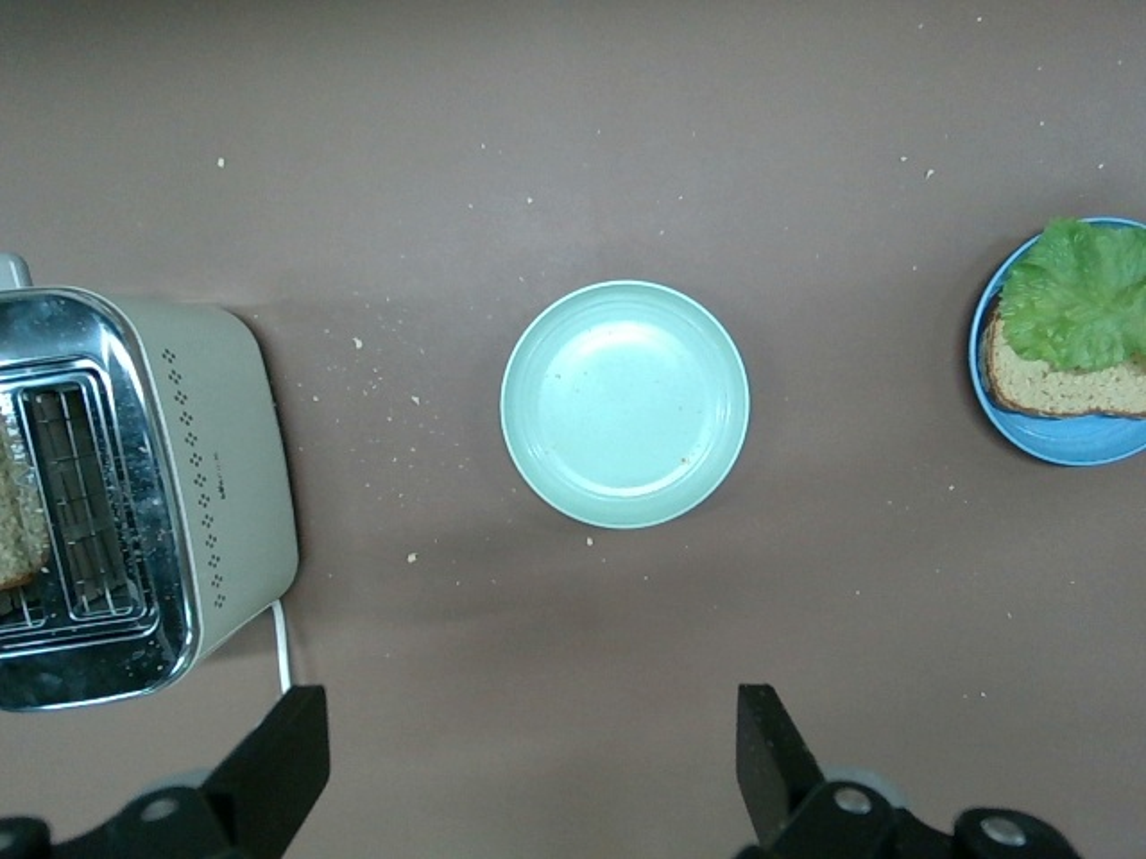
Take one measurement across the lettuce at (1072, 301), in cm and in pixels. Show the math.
True span ≈ 11.6 cm
Edges: (1072, 221), (1072, 369)
Span in the image = 369 - 221 = 148 px
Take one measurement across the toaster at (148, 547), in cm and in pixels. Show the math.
True span ≈ 24.3 cm
Edges: (148, 299), (148, 693)
Span in the image = 693 - 299 = 394 px
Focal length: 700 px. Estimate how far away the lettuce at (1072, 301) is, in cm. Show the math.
Depth = focal length × true span / span in the image = 700 × 11.6 / 148 = 54.9 cm
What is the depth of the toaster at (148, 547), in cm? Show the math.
Depth = focal length × true span / span in the image = 700 × 24.3 / 394 = 43.2 cm
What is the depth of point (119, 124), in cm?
54.6
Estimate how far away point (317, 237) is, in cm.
55.9
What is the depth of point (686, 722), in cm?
61.4
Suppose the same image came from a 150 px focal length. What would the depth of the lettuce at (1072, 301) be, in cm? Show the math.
Depth = focal length × true span / span in the image = 150 × 11.6 / 148 = 11.8 cm
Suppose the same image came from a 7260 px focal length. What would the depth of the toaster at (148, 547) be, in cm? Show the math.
Depth = focal length × true span / span in the image = 7260 × 24.3 / 394 = 447.8 cm
